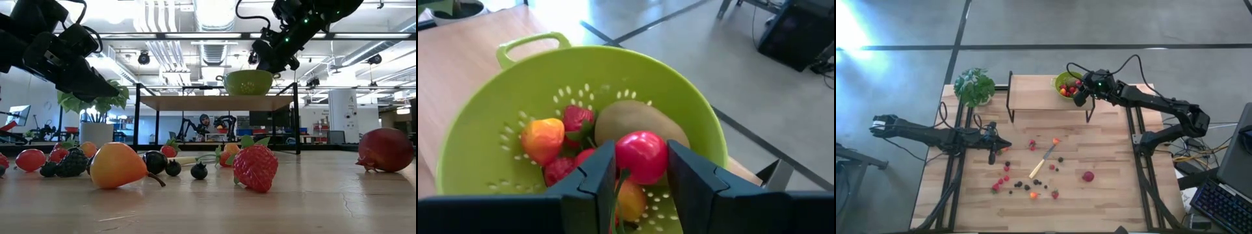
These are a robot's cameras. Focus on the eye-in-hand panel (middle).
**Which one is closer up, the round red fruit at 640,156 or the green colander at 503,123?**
round red fruit

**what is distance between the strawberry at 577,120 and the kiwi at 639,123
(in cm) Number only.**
5.0

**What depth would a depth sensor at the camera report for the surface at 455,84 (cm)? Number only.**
21.5

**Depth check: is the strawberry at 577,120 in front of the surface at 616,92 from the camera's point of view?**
yes

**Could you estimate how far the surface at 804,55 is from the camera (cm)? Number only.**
191.3

